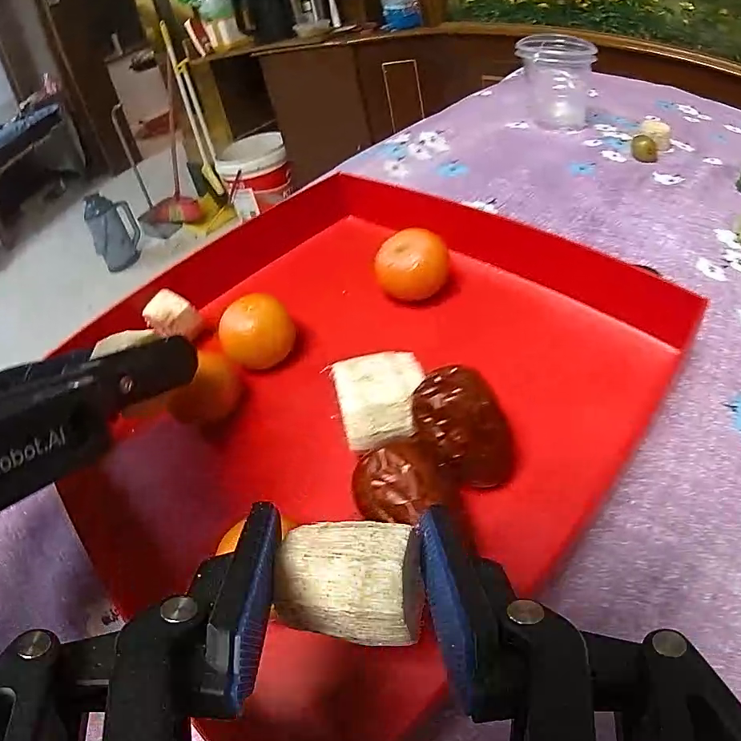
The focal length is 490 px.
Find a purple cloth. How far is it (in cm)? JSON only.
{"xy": [697, 524], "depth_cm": 13.8}
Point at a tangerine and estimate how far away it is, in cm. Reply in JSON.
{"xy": [412, 263], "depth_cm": 22.6}
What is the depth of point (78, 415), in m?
0.097
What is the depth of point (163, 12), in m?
1.522
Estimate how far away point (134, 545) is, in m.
0.177
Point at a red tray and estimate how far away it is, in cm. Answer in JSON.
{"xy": [577, 340], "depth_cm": 20.7}
